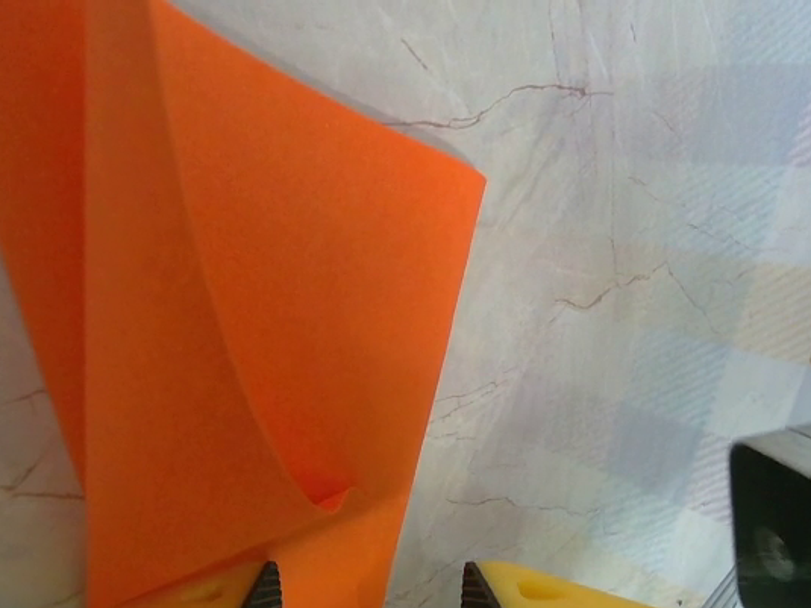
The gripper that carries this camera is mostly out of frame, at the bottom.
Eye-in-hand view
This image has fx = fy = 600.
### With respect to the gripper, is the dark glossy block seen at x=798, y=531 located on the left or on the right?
Right.

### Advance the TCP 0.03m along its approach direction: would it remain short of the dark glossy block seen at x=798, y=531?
No.

